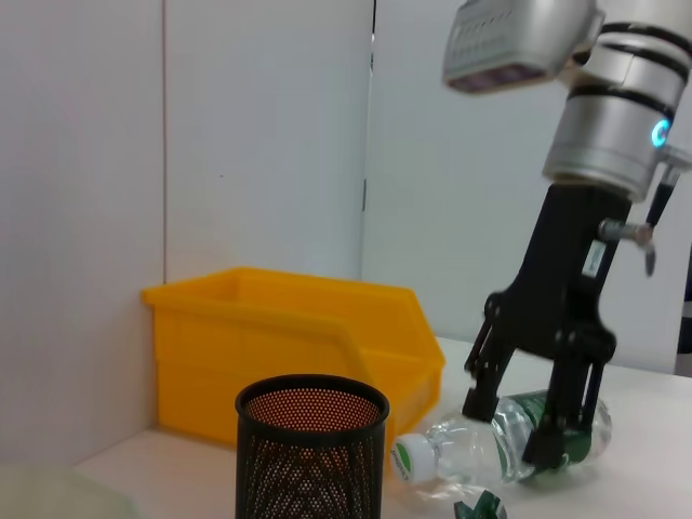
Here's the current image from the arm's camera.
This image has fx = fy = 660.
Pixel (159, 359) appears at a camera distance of 533 mm.
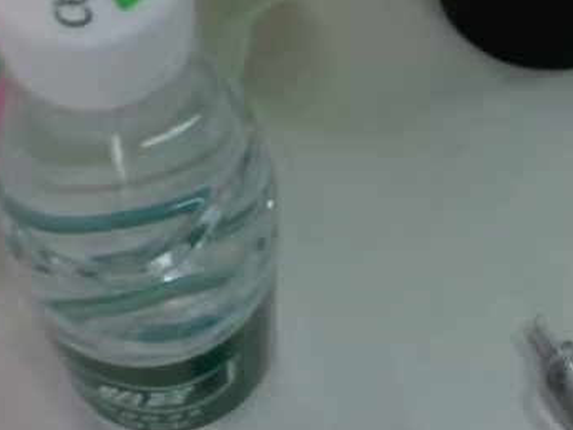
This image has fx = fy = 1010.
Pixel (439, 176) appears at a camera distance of 336 mm.
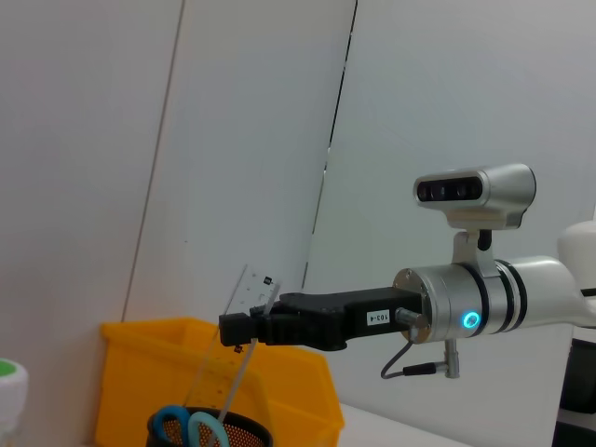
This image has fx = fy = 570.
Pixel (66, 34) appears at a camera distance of 470 mm.
